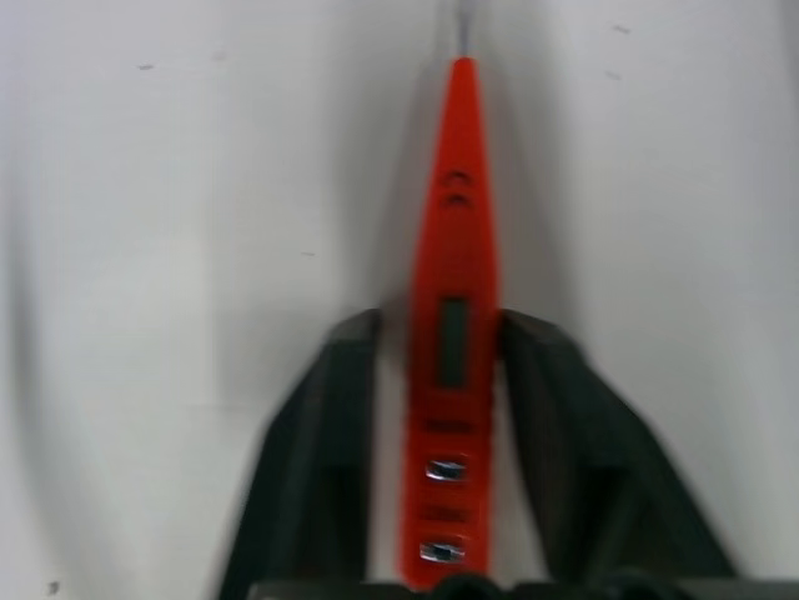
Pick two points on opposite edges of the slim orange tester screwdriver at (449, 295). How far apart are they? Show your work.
Physical size ≈ 1.7 cm
Endpoints: (411, 294), (496, 297)
Size in the image = √((496 - 411)² + (297 - 294)²) = 85 px
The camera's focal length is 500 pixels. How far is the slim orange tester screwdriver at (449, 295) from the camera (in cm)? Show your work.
Distance from the camera = focal length · physical size / size in the image = 500 · 1.7 / 85 = 10.0 cm
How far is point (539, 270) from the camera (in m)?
0.095
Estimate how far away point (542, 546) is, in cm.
8.3
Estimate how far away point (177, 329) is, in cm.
10.2
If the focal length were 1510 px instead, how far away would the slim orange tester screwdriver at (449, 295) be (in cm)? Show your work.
Distance from the camera = focal length · physical size / size in the image = 1510 · 1.7 / 85 = 30.2 cm
